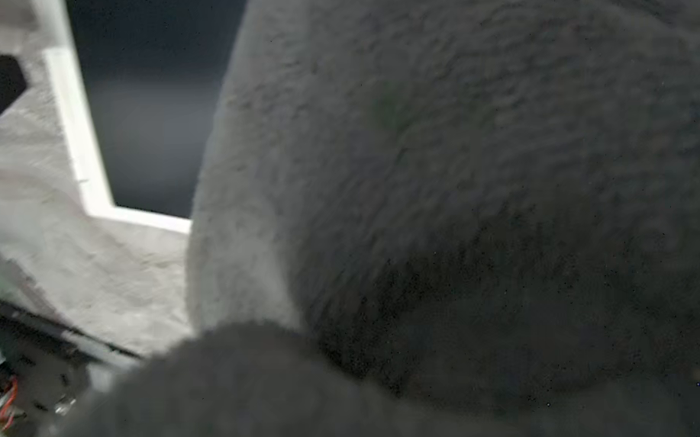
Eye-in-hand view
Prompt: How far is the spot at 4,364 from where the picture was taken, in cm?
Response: 41 cm.

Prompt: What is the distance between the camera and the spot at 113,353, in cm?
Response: It's 36 cm away.

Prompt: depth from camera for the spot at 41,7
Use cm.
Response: 25 cm.

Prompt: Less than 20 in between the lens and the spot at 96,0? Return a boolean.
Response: True

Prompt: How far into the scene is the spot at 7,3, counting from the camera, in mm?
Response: 264 mm from the camera.

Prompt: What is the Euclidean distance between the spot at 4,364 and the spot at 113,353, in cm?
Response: Close to 10 cm.

